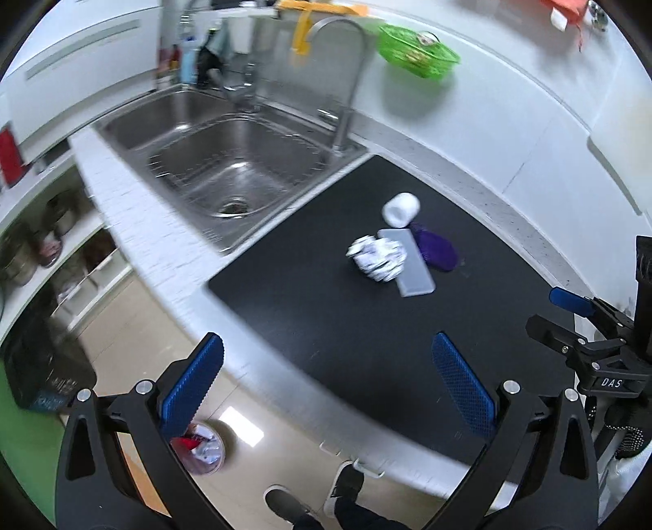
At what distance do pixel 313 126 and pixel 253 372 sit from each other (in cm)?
54.3

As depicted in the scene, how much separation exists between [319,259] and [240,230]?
0.11 metres

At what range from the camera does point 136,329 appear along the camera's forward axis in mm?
904

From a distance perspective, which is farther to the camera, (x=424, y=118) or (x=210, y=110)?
(x=210, y=110)

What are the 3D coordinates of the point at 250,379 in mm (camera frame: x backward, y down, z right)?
(-216, 111, -73)

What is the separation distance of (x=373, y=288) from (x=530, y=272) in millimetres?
410

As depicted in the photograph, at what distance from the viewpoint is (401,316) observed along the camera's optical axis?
291mm

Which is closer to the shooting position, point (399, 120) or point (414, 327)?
point (414, 327)

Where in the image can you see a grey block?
[409,263]

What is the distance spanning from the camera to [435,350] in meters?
0.10

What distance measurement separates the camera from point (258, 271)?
28.5 centimetres

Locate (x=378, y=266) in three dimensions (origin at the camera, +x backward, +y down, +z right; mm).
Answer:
(-287, 2, 62)

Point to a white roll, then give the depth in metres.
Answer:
[401,209], 0.351 metres

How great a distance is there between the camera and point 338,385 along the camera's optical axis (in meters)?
0.23

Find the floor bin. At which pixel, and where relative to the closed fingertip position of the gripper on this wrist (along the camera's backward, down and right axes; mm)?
[205,454], offset (-515, 665, -442)

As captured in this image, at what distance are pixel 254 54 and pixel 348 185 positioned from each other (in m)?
0.40

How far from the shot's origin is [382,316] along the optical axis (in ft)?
0.94

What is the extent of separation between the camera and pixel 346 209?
1.246 ft

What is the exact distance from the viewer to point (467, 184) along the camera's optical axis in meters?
0.47

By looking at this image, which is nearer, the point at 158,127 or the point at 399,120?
the point at 399,120
